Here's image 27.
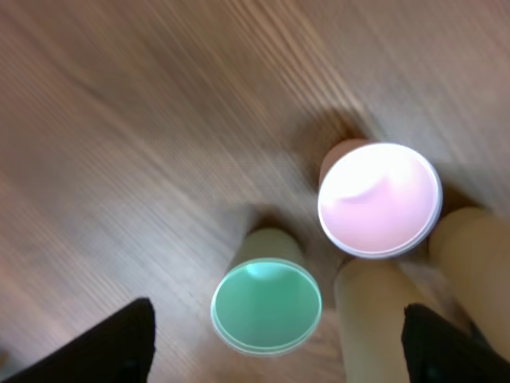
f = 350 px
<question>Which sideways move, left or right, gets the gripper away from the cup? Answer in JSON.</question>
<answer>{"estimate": "left"}</answer>
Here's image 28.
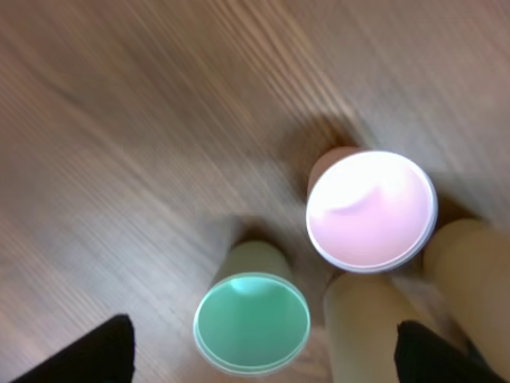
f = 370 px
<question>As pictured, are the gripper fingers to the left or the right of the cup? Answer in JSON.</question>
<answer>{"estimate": "left"}</answer>
